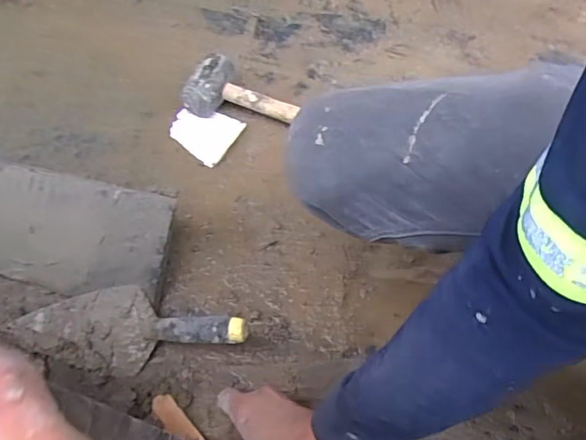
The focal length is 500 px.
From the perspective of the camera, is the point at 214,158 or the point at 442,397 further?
the point at 214,158

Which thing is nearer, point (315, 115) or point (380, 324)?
point (315, 115)

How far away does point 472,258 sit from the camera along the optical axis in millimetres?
347

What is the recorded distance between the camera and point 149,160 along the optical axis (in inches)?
30.76

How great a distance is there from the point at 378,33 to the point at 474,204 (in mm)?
630

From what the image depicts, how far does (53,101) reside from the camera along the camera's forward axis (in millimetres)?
838

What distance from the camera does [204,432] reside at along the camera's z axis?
59.3 centimetres

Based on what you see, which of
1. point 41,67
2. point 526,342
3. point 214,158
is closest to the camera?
point 526,342

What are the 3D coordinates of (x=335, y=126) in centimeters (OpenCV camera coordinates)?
(3.3, -7.3, 38.9)

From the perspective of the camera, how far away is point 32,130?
0.810 meters

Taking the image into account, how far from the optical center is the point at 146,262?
2.092ft

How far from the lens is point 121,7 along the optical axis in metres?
0.962

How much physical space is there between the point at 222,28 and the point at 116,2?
229mm

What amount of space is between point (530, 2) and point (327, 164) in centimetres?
81.5

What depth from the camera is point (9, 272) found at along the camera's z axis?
0.674m

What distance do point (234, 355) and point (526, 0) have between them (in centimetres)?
86.4

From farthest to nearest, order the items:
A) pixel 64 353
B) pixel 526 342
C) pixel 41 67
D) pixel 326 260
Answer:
pixel 41 67 > pixel 326 260 > pixel 64 353 > pixel 526 342

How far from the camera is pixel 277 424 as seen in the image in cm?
47.0

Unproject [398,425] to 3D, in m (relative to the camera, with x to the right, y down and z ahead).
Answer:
(0.084, 0.164, 0.399)

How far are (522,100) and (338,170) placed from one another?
155 millimetres

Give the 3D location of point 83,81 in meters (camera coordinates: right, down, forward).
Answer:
(-0.364, -0.240, 0.866)

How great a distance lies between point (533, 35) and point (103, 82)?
2.572 ft

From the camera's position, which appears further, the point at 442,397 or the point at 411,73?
the point at 411,73
